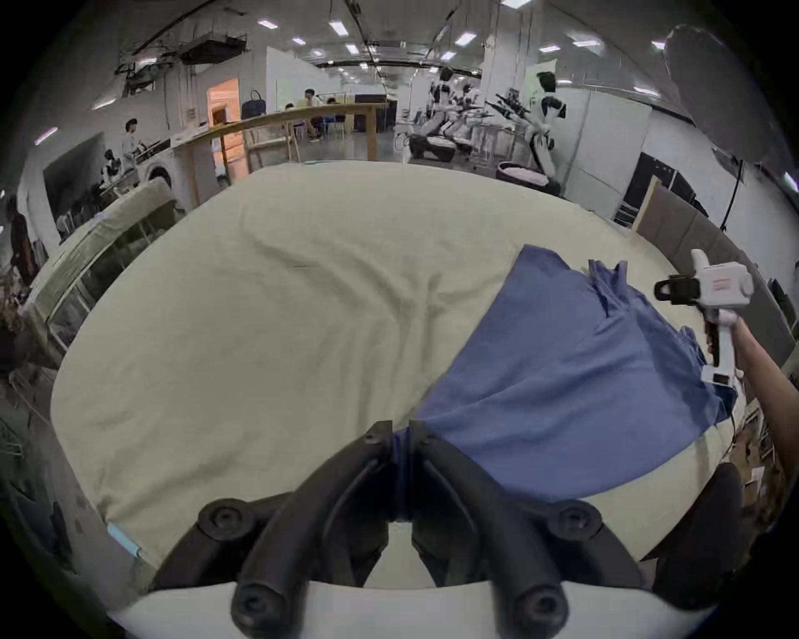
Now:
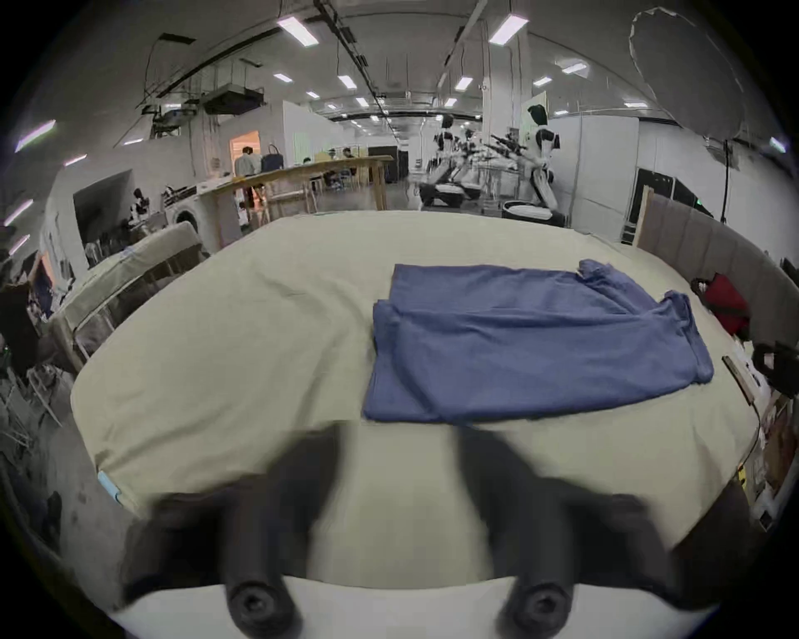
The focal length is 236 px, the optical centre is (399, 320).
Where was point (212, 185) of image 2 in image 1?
[186, 136]
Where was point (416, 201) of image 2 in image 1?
[405, 151]
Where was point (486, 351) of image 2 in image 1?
[531, 349]
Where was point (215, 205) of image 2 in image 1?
[190, 157]
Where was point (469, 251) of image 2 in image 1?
[486, 220]
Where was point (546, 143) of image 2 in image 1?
[552, 111]
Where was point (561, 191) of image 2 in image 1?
[559, 159]
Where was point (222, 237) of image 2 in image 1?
[198, 190]
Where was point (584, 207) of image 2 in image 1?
[582, 179]
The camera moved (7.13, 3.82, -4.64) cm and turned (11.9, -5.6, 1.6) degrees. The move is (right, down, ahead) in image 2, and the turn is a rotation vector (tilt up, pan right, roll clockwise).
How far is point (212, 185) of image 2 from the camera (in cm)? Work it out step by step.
Match in image 1: (186, 136)
Lens distortion: too large to triangulate
Estimated depth: about 152.9 cm
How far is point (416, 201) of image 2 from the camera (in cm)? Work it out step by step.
Match in image 1: (405, 151)
Lens distortion: too large to triangulate
Estimated depth: about 374.5 cm
